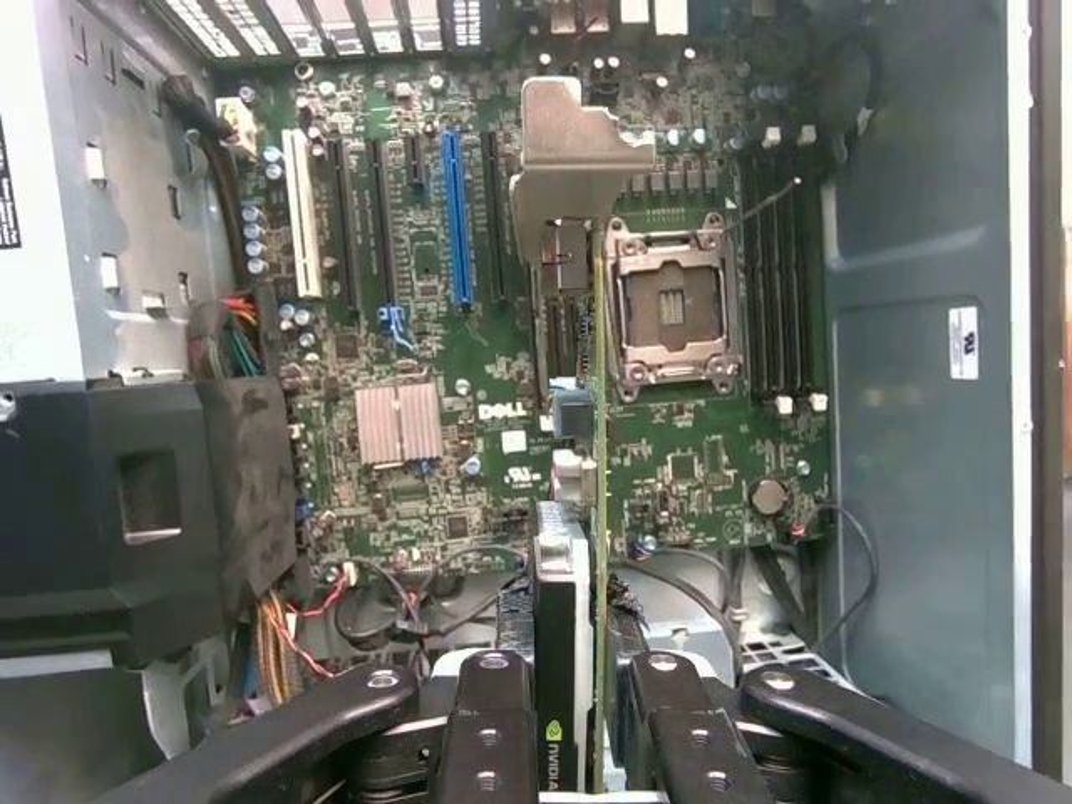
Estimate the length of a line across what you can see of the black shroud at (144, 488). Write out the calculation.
Actual size: about 9.9 cm
Edges: (141, 386), (150, 662)
Size in pixels = sqrt((150 - 141)^2 + (662 - 386)^2) = 276 px
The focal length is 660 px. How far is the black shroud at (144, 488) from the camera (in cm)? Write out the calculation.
Distance = focal length * actual size / size in pixels = 660 * 9.9 / 276 = 23.7 cm
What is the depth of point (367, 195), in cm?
35.6
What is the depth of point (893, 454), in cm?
32.9
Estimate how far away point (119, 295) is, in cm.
24.2
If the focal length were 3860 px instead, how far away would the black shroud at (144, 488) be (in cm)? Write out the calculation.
Distance = focal length * actual size / size in pixels = 3860 * 9.9 / 276 = 138.5 cm
